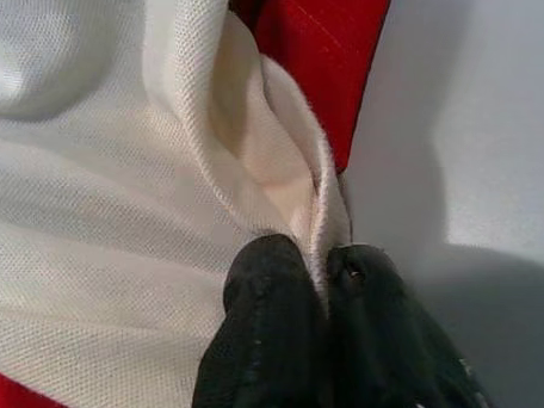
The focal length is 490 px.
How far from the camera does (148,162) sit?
110mm

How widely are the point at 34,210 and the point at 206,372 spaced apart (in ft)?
0.212

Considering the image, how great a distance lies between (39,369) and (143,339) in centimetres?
1.9

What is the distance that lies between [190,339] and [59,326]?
0.025 m

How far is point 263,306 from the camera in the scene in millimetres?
75

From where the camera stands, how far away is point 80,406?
0.086 metres

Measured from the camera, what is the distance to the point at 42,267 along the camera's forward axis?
4.02 inches

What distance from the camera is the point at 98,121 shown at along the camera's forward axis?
11.4 cm

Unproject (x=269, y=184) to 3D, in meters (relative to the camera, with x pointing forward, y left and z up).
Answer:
(0.106, 0.001, 0.004)

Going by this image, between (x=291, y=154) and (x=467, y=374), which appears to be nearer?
(x=467, y=374)

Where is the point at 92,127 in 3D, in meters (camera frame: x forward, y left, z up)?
(0.114, 0.042, 0.018)

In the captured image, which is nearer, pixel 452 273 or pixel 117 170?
pixel 452 273

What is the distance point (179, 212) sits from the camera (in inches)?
4.16

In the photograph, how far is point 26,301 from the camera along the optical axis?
0.323 ft

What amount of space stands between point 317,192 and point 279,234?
0.015 meters

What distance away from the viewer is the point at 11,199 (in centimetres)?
11.2

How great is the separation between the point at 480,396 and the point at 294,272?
1.56 inches

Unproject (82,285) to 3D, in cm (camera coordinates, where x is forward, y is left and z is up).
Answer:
(9.9, 3.9, -1.7)

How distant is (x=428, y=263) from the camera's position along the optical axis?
0.281ft

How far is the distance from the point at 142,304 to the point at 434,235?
0.196 ft
